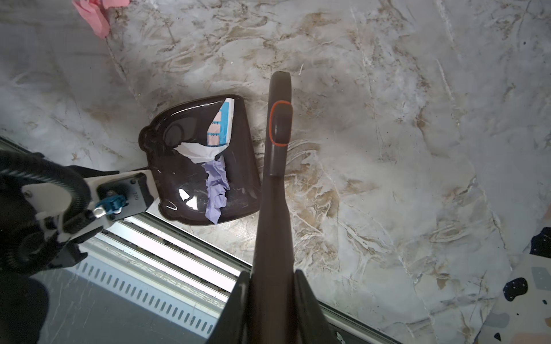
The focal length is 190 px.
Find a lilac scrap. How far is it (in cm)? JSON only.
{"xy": [215, 167], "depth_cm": 27.5}
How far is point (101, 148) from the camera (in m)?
0.31
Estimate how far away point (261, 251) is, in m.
0.10
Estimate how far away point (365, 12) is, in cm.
30.7
